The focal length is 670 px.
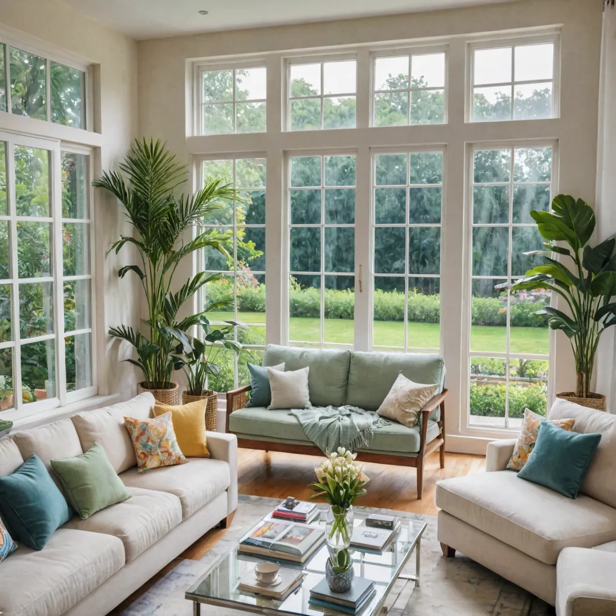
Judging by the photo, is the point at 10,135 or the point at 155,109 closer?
the point at 10,135

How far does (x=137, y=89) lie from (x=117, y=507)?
4208mm

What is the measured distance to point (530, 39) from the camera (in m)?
5.21

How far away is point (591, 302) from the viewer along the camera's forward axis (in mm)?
4691

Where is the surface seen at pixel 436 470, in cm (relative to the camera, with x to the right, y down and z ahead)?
(96, 122, 505)

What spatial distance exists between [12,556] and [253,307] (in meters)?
3.59

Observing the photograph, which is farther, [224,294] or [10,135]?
[224,294]

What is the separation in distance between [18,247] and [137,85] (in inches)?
85.6

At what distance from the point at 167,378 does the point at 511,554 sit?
3421 millimetres

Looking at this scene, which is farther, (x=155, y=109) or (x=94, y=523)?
(x=155, y=109)

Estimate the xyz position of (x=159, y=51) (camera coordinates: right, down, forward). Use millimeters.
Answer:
(-1332, -2313, 6062)

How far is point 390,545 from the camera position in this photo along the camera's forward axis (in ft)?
10.4

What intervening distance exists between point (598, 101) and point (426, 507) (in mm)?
3167

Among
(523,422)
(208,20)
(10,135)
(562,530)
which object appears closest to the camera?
(562,530)

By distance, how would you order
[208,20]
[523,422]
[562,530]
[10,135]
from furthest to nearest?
[208,20]
[10,135]
[523,422]
[562,530]

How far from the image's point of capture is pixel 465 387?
552 centimetres

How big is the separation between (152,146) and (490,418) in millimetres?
3656

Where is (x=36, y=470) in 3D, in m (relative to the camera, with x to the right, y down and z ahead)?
(-1.20, 0.72, 2.98)

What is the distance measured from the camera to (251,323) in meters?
6.09

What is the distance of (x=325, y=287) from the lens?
231 inches

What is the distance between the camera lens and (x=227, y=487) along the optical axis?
398 centimetres

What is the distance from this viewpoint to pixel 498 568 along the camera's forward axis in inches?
130

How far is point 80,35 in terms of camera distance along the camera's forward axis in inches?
210
